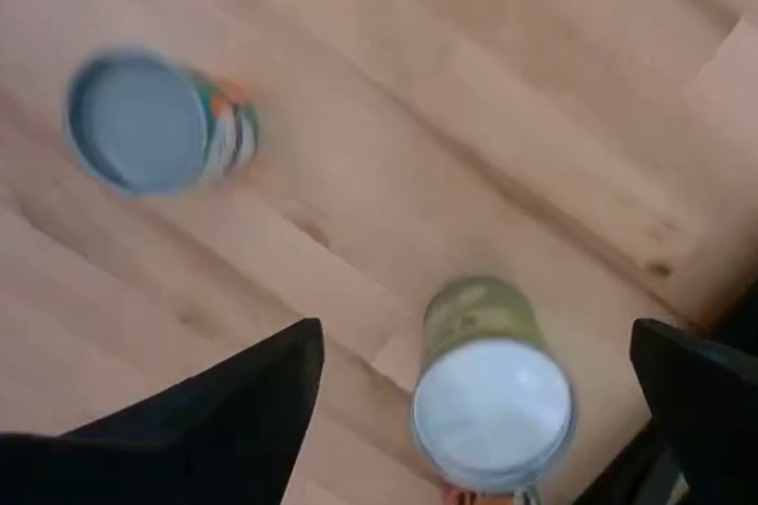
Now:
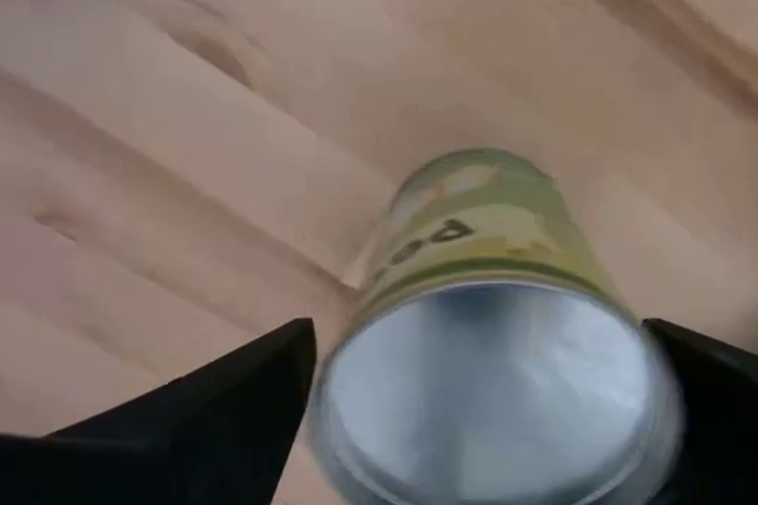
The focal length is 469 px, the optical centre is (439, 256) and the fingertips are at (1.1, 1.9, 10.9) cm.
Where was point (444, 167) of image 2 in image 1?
[455, 289]
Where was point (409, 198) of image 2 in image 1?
[438, 308]
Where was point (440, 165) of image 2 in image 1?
[452, 289]
